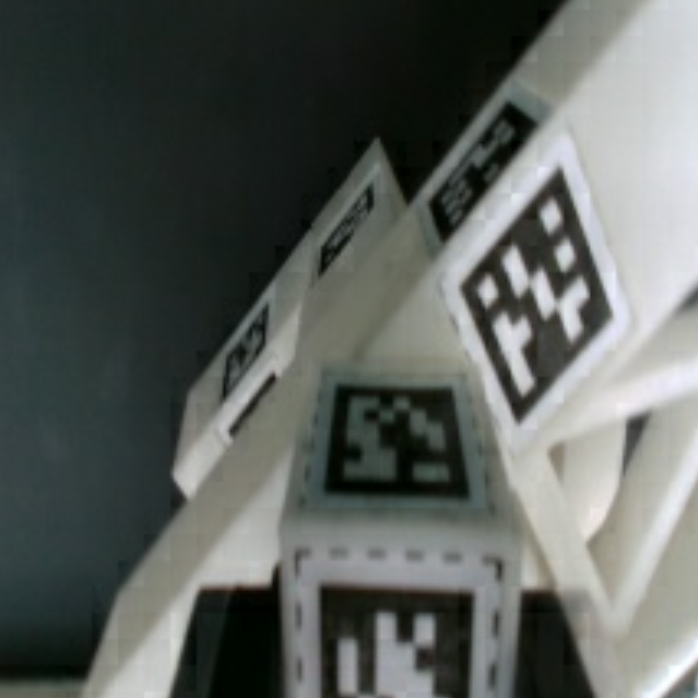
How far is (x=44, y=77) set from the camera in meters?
0.179

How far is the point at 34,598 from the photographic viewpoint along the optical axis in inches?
8.80

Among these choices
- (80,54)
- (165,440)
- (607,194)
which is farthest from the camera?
(165,440)

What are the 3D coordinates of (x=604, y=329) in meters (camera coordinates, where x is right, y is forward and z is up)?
(0.049, 0.099, 0.002)

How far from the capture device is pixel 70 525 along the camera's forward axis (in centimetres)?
21.6

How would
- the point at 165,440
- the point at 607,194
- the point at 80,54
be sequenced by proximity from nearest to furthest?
the point at 607,194 < the point at 80,54 < the point at 165,440

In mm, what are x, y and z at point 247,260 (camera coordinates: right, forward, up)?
(-37, 191, 18)

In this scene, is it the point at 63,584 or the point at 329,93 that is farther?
the point at 63,584

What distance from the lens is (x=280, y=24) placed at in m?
0.174

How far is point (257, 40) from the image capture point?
0.574 feet

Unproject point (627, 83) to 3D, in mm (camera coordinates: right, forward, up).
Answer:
(49, 90, 26)

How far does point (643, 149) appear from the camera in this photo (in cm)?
9.2

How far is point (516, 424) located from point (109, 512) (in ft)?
0.572

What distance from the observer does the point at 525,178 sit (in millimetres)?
95

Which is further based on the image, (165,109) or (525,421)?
(165,109)

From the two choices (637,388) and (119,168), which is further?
(119,168)

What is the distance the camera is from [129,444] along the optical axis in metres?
0.208

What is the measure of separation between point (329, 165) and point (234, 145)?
0.033 meters

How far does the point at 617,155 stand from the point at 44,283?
7.50 inches

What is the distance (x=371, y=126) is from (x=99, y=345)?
0.370 ft

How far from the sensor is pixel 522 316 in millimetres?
99

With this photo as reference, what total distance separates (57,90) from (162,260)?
0.046 m

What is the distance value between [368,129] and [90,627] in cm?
16.8
